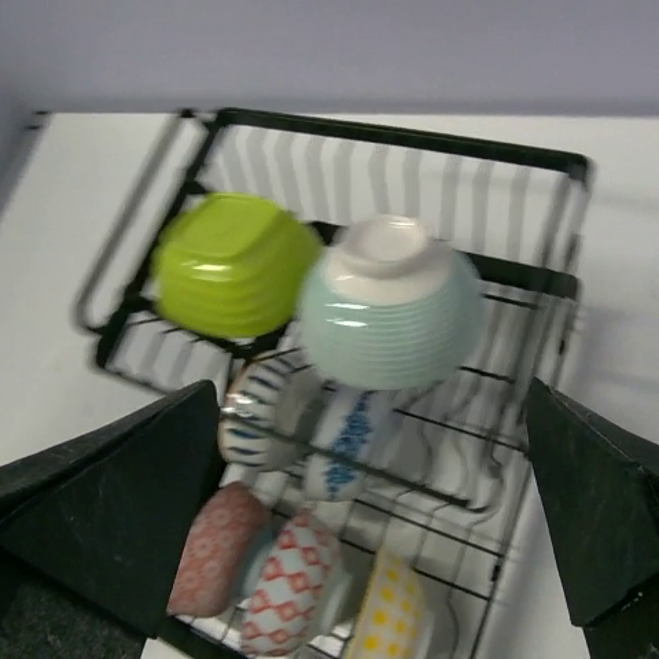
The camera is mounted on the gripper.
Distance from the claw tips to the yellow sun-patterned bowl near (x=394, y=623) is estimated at 295 millimeters.
